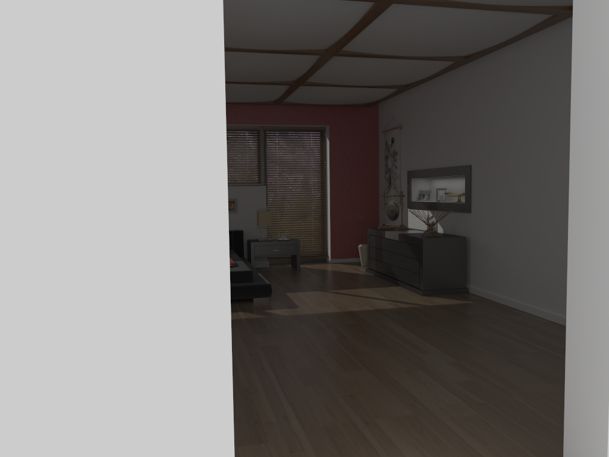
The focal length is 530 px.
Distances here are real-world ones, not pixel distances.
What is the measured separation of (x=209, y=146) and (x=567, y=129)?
12.3 feet

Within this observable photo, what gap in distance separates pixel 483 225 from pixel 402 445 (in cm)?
354

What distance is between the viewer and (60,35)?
49.6 inches

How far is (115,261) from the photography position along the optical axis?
1322mm

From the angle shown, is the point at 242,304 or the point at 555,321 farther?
the point at 242,304

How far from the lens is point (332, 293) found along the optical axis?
5757 mm

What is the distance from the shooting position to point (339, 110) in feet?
26.3

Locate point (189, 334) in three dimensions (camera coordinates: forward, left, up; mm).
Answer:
(1377, 300, -277)

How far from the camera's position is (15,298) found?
1.28 metres

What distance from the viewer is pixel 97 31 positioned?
1278 millimetres

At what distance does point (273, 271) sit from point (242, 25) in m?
4.12

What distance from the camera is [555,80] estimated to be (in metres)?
4.33

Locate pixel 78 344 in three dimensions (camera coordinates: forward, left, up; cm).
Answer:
(132, 56, -29)

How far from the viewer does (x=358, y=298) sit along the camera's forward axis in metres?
5.48

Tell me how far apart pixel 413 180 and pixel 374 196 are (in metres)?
1.22

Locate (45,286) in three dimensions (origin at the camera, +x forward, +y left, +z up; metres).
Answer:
(1.29, 0.63, -0.14)

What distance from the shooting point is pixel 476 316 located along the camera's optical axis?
462 centimetres

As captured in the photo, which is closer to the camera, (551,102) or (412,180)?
(551,102)

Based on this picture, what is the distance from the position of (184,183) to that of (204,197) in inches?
2.4

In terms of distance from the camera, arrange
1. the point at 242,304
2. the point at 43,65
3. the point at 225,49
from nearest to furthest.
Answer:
the point at 43,65 < the point at 225,49 < the point at 242,304

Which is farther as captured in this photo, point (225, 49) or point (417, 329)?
point (225, 49)

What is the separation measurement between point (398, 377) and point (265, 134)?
5.49m

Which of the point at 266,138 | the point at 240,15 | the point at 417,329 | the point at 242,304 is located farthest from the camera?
the point at 266,138
